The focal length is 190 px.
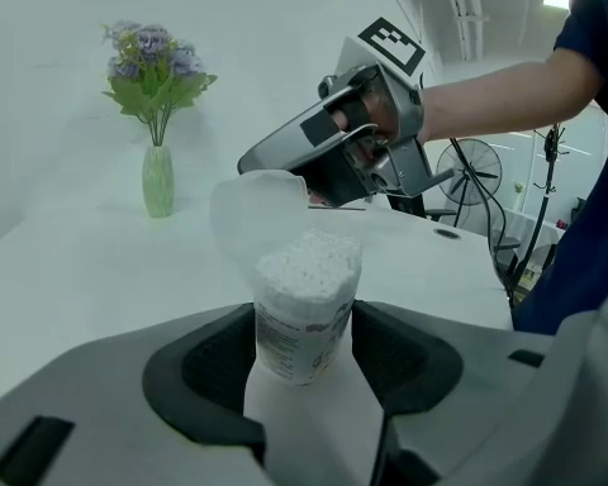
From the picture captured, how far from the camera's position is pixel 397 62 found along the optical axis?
0.309ft

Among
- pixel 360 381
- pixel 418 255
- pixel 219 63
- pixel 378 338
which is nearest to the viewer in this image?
pixel 378 338

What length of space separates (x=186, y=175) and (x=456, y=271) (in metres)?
0.590

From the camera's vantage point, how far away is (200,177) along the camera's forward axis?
441 mm

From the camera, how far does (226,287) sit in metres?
0.184

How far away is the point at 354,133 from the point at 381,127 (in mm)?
28

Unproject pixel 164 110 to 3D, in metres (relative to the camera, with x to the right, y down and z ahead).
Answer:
(-0.229, -0.205, 0.221)

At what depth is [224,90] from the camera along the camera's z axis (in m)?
0.378

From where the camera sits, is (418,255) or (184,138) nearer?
(418,255)

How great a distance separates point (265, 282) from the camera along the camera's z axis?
0.075 metres

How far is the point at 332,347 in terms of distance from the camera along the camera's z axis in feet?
0.301

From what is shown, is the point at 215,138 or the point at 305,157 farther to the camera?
the point at 215,138

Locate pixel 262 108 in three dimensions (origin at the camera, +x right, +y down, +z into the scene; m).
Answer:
(-0.124, -0.396, 0.472)

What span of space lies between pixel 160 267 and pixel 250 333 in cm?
17.1

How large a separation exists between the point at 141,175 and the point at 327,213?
448 mm

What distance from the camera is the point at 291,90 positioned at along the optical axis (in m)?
0.509

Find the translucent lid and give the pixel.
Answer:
[250,218]

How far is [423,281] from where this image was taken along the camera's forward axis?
22.4cm
